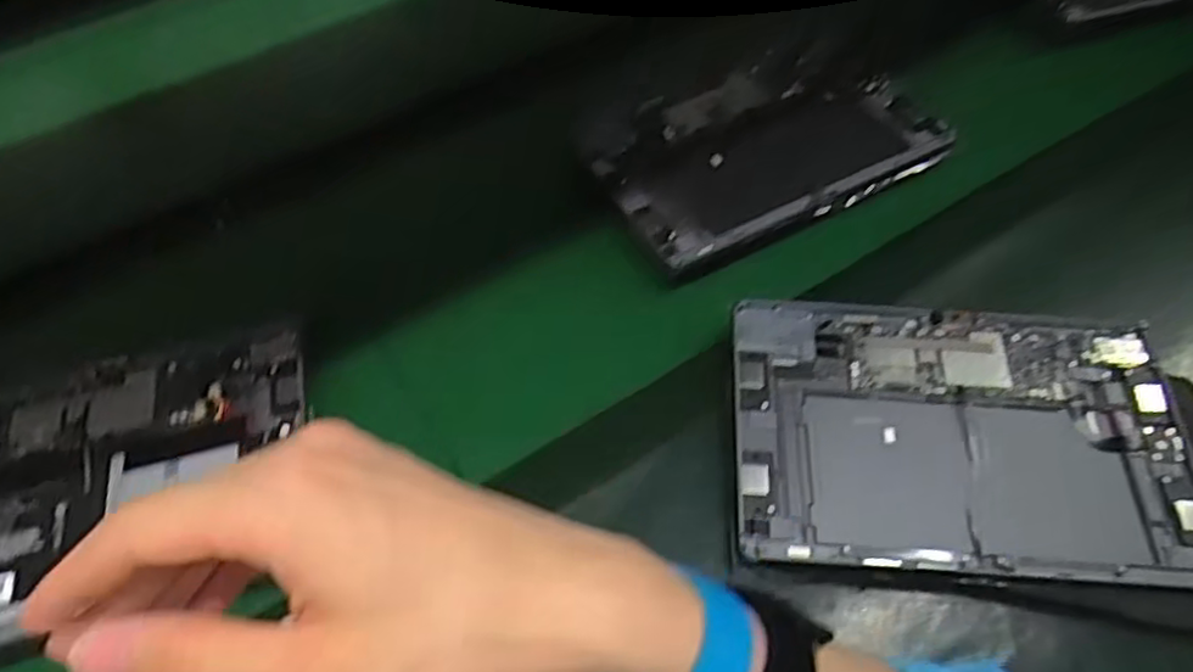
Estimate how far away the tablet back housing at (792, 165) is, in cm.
60.3
